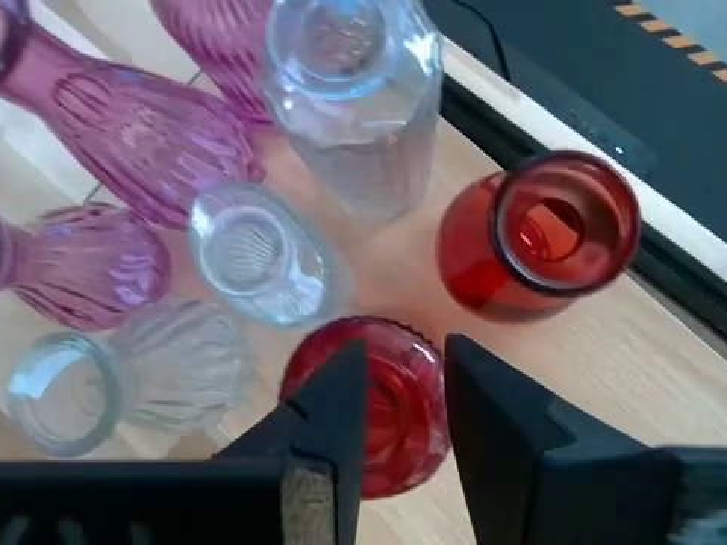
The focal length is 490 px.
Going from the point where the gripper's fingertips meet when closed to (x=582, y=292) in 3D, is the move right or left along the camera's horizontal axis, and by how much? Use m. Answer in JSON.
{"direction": "right", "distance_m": 0.053}

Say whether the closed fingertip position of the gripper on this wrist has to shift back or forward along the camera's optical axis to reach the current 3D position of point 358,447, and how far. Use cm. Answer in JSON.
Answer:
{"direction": "back", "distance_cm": 2.8}

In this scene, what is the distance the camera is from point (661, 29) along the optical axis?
110.4cm

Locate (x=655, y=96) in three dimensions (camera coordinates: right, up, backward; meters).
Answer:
(0.644, 0.390, -1.085)

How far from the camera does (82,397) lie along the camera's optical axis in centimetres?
14.6

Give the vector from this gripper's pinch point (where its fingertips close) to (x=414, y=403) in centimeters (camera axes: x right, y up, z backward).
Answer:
(0.3, -1.3, -0.9)

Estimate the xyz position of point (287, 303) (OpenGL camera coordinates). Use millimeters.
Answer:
(-28, -11, -179)

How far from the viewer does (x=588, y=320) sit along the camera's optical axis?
0.238 meters

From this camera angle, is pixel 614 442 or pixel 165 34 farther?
pixel 165 34

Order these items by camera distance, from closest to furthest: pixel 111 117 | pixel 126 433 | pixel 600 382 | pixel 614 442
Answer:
pixel 614 442
pixel 111 117
pixel 600 382
pixel 126 433

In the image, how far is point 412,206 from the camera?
0.804ft

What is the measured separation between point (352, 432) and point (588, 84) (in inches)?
48.15

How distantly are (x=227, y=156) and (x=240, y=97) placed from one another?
0.086ft

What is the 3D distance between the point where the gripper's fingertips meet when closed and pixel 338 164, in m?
0.070

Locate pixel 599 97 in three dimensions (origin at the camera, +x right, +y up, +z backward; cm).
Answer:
(52.2, 38.8, -109.2)

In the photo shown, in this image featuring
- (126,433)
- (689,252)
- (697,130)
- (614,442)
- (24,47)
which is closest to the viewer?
(614,442)

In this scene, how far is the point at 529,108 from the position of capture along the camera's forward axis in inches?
11.02

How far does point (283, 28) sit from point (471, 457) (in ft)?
0.359

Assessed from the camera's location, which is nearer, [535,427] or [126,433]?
[535,427]

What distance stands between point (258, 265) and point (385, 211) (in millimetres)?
78

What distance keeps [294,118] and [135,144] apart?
9.2 cm

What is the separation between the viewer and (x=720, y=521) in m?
0.036

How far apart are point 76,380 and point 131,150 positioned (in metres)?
0.091

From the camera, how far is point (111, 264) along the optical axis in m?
0.207

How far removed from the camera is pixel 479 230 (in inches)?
7.27

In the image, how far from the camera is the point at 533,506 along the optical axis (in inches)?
2.39

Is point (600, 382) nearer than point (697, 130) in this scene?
Yes
